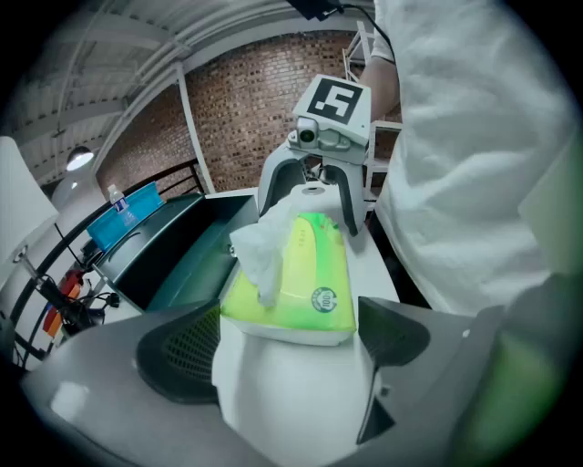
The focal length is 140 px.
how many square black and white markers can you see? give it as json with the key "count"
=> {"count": 1}
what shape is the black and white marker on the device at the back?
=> it's square.
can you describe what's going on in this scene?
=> a gripper is reaching toward a green and yellow pack of tissues on a white surface, with another gripper-like device facing it from the far side. a dark green open container sits to the left, and someone in white clothing is on the right. there's a brick wall and a white ceiling in the background.
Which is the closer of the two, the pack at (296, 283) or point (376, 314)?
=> point (376, 314)
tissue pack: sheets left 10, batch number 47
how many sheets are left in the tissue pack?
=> there are 10 sheets left in the tissue pack.
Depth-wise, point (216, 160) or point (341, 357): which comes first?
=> It's point (341, 357).
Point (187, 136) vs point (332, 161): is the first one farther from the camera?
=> yes
